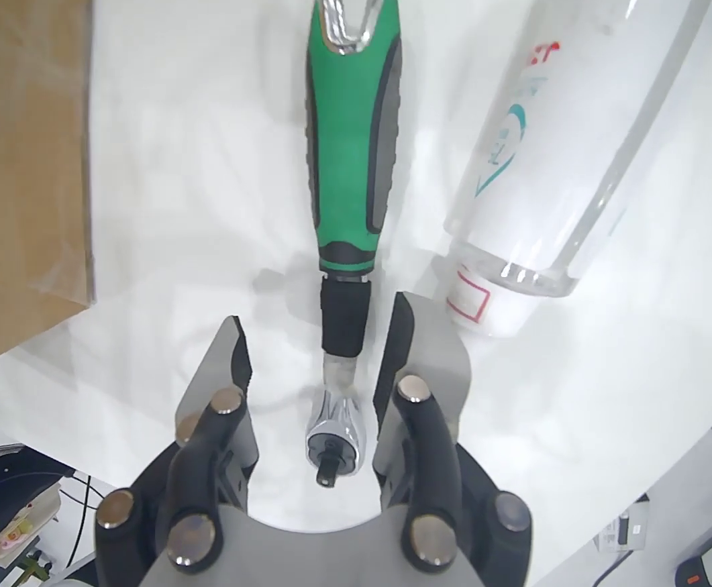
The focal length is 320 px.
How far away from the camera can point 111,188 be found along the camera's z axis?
154 millimetres

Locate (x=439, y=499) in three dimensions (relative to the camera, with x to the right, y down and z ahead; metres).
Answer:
(0.016, 0.040, 0.062)

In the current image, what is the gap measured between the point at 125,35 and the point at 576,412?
259mm

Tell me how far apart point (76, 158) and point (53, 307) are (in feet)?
0.266

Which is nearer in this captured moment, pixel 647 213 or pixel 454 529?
pixel 454 529

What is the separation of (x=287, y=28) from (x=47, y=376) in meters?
0.295

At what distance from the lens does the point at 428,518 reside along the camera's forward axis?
0.060 metres

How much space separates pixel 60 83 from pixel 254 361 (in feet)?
0.525

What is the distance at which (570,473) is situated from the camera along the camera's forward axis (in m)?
0.166

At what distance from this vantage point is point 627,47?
0.259ft

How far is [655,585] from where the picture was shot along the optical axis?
1.076 metres

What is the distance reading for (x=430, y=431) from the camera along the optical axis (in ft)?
0.235

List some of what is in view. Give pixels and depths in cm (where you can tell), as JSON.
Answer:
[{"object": "ratchet", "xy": [351, 130], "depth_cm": 10.3}, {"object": "clear bottle", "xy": [579, 117]}, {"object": "table", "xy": [190, 151], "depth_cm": 14.0}]

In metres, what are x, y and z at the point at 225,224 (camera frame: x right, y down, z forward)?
(-0.063, -0.032, 0.152)

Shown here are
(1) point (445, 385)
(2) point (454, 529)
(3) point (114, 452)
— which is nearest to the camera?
(2) point (454, 529)

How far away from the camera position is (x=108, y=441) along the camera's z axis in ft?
0.813

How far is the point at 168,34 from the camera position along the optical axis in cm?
12.1

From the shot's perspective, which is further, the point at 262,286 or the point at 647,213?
the point at 262,286
